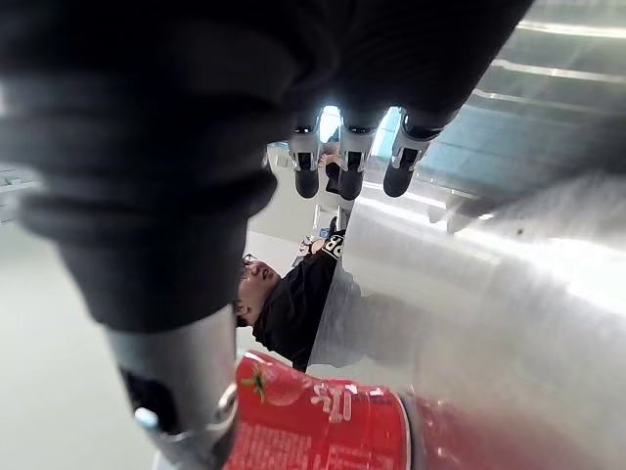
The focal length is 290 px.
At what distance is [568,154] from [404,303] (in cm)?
14.2

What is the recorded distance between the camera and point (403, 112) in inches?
4.38

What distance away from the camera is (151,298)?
0.057 m

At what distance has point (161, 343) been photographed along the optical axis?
0.062 m

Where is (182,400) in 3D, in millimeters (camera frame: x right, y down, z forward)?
(-29, 36, 70)

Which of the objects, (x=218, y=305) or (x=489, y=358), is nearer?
(x=218, y=305)

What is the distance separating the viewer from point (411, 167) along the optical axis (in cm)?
15.3

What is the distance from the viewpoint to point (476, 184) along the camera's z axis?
201 millimetres

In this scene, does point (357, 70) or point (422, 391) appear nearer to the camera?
point (357, 70)

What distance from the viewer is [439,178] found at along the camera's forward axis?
0.807 ft

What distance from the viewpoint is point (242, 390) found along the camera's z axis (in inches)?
5.26

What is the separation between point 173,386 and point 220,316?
1.9cm

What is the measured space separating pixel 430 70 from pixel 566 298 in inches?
4.29

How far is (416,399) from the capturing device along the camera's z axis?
0.604ft

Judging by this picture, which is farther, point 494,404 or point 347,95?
point 494,404

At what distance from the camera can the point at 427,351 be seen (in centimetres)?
19.1

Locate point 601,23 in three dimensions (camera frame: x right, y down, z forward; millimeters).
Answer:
(136, -103, 129)

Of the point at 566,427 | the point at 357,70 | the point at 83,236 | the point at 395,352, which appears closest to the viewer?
the point at 83,236

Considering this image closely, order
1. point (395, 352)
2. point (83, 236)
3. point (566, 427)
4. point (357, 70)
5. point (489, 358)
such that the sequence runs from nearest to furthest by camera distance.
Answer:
point (83, 236), point (357, 70), point (566, 427), point (489, 358), point (395, 352)

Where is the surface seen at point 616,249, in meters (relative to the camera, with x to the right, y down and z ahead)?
(0.116, 0.001, 0.108)

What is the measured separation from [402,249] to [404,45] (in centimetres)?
22.3

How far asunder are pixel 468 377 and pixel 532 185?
107mm
